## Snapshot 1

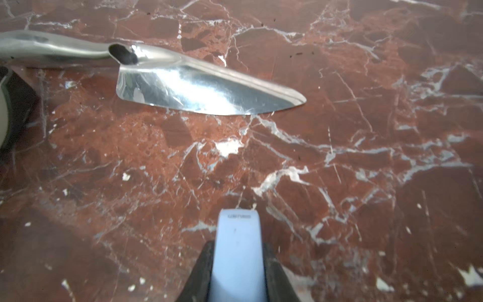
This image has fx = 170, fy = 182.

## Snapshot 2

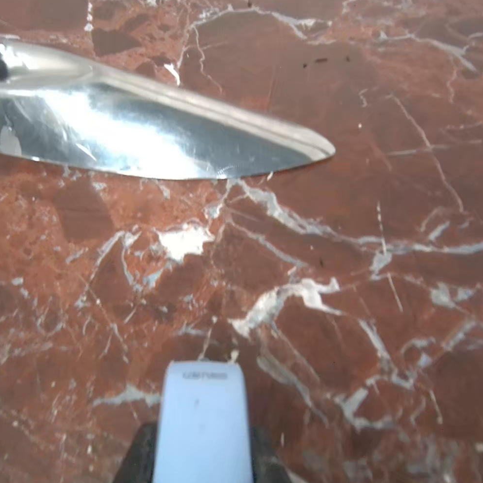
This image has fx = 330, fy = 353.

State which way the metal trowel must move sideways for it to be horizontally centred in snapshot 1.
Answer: right
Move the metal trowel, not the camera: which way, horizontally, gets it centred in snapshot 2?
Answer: right
